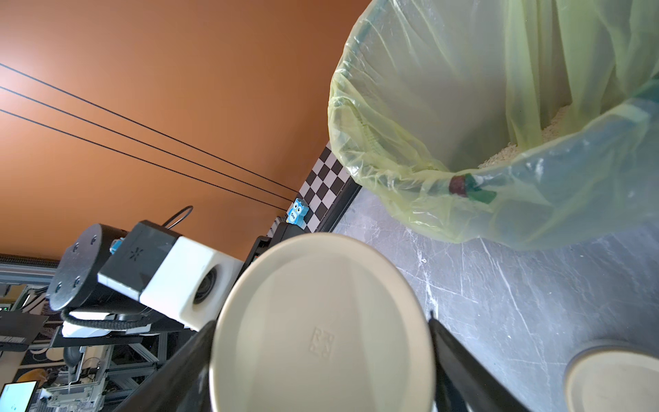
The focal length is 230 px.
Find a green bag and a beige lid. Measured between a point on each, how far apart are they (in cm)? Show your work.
Green bag: pixel (454, 79), depth ≈ 27.5 cm
Beige lid: pixel (321, 341), depth ≈ 7.9 cm
Gap in the image plane ≈ 23.9 cm
Depth gap = 27.5 - 7.9 = 19.6 cm
Straight-line distance = √(gap in the image plane² + depth gap²) = √(23.9² + 19.6²) = 30.9 cm
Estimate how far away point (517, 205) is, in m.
0.123
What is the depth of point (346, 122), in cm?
23.1
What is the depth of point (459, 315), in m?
0.339
